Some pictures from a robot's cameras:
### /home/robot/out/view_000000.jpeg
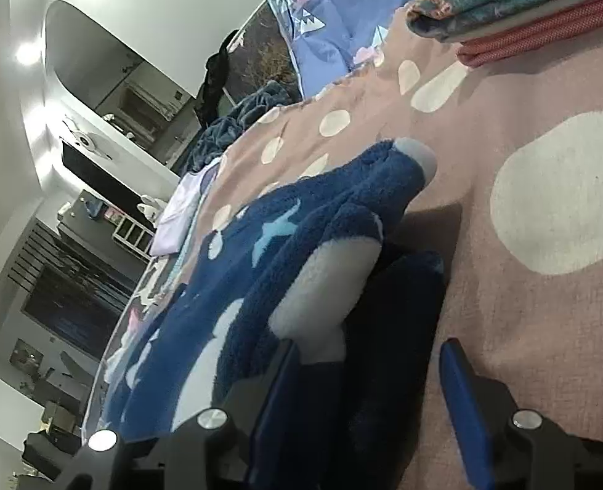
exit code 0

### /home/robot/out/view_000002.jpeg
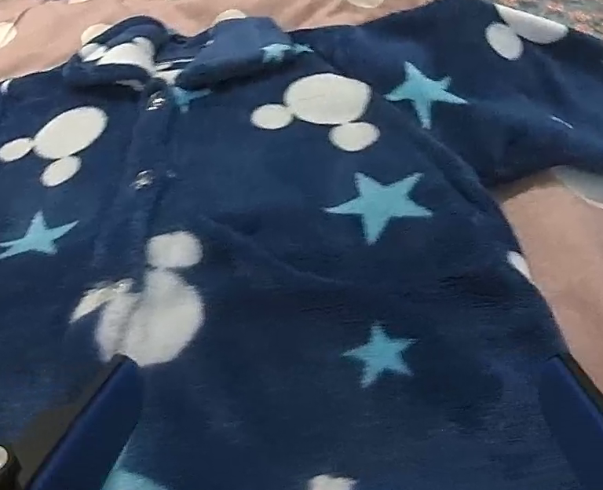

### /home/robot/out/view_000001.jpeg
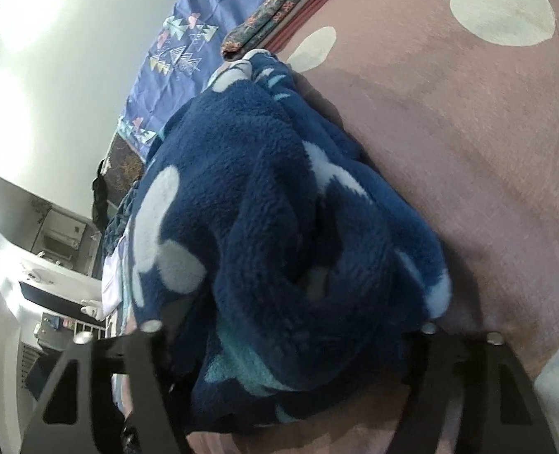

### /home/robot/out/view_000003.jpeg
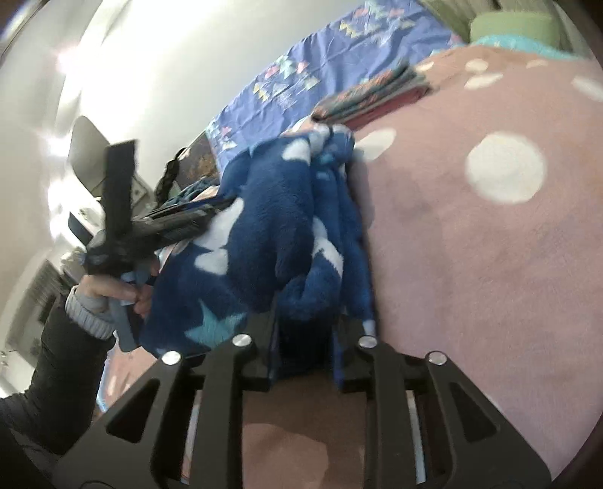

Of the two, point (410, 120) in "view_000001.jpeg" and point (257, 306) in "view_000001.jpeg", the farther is point (410, 120) in "view_000001.jpeg".
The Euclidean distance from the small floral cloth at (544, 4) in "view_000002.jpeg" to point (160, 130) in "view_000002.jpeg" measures 32.3 centimetres.
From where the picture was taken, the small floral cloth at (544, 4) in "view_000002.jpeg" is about 33.2 centimetres away.
